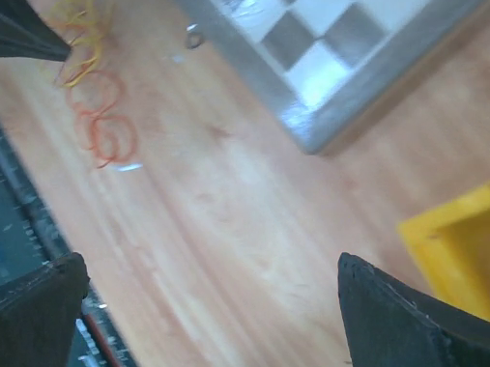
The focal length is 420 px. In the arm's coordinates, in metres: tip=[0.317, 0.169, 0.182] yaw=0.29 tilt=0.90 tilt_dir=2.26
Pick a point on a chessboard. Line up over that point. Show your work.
Chessboard: pixel (331, 40)
Where the gripper would land: (321, 224)
Error right in the image ≈ 0.013 m
Error up in the image ≈ 0.121 m
Image right, in the arm's axes = (cos(yaw), sin(yaw)) = (cos(0.29), sin(0.29)) = (0.958, 0.286)
Image up, in the arm's axes = (-sin(yaw), cos(yaw)) = (-0.286, 0.958)
Move = error right × image right + error up × image up = 0.013 × (0.958, 0.286) + 0.121 × (-0.286, 0.958) = (-0.022, 0.120) m
Goal = tip + move = (0.317, 0.169) + (-0.022, 0.120) = (0.295, 0.289) m
Length of the move = √((-0.022)² + 0.120²) = 0.122 m
Already lined up (within 0.02 m)? 0.122 ≥ 0.02, so no
